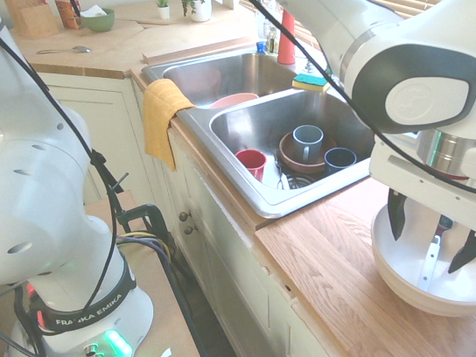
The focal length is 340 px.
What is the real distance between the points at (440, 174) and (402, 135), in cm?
7.1
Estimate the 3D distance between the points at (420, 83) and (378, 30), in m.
0.07
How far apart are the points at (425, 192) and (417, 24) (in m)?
0.21
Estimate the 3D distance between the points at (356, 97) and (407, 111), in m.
0.04
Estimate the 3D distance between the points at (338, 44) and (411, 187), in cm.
20.4
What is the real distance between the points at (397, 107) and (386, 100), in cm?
1.2
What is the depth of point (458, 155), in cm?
34.5
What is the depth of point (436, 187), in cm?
40.9
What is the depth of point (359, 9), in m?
0.36
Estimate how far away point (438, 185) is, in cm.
40.5
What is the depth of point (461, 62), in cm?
27.7
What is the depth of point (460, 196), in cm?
39.0
